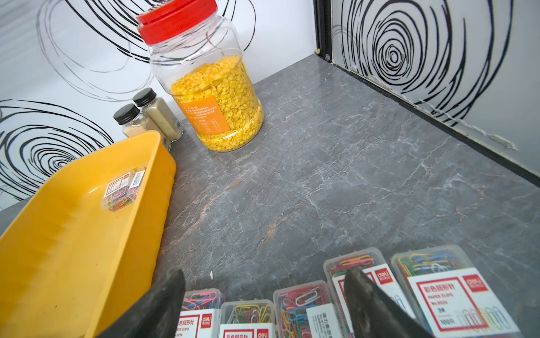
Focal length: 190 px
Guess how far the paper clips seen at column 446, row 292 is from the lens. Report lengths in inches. 5.4 in
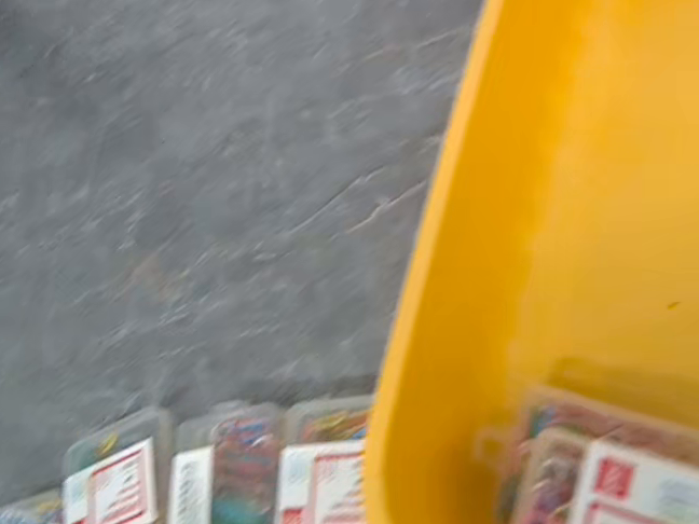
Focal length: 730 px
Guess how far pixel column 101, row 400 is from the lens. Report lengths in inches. 15.5 in
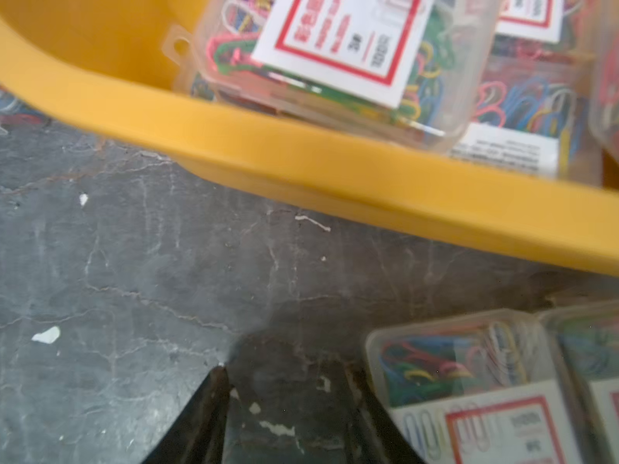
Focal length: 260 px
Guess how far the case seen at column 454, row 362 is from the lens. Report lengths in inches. 3.3 in
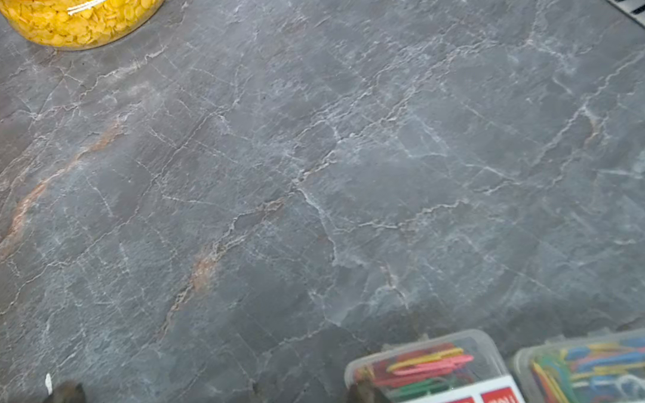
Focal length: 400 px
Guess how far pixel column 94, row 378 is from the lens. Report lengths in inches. 6.5 in
